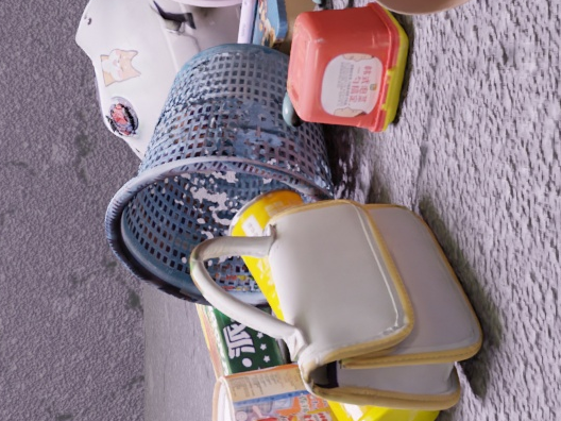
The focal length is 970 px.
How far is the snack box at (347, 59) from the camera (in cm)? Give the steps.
Opposite edges: (373, 2), (373, 132)
Actual size: about 10.2 cm
Size in the image = 132 - 2 = 130 px
Distance = focal length * actual size / size in the image = 970 * 10.2 / 130 = 76.1 cm
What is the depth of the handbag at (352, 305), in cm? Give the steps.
Opposite edges: (203, 296), (467, 296)
Actual size: about 17.8 cm
Size in the image = 467 - 203 = 264 px
Distance = focal length * actual size / size in the image = 970 * 17.8 / 264 = 65.4 cm
